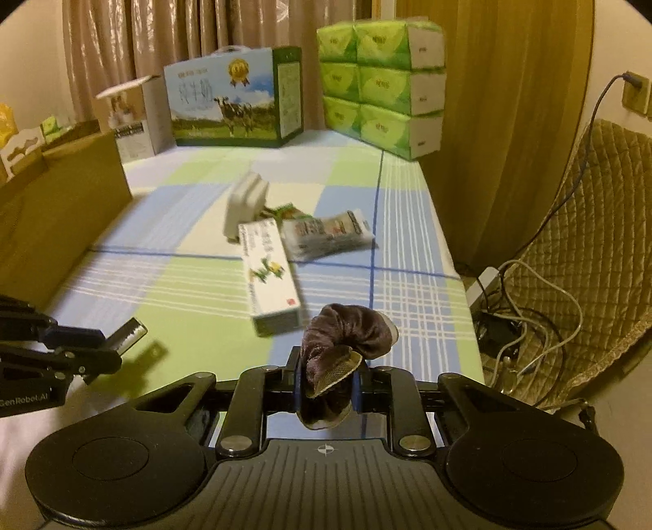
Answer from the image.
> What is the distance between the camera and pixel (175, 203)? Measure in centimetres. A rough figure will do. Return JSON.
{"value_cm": 41}
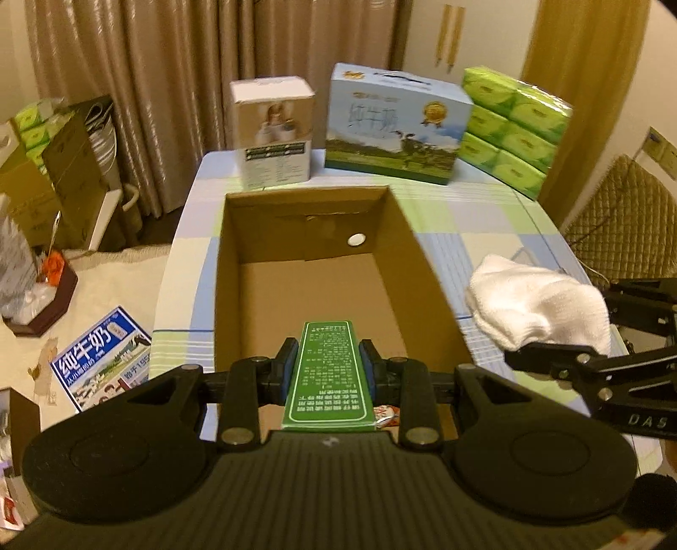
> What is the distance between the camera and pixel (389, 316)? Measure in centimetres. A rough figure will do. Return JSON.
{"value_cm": 42}
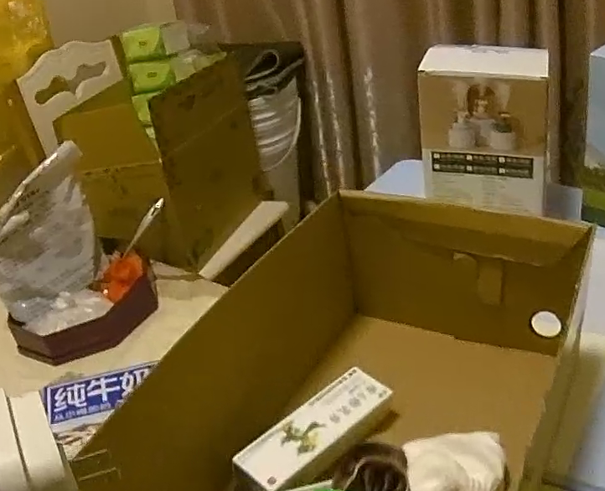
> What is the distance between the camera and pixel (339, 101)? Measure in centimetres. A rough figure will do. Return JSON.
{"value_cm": 175}
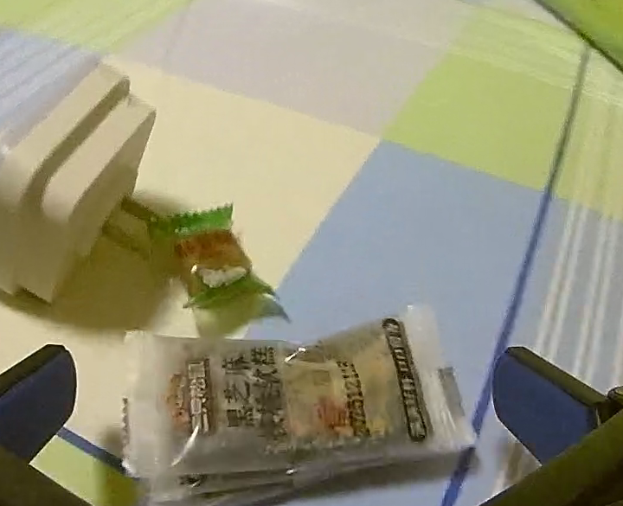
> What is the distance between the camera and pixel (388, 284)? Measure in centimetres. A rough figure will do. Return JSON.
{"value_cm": 22}
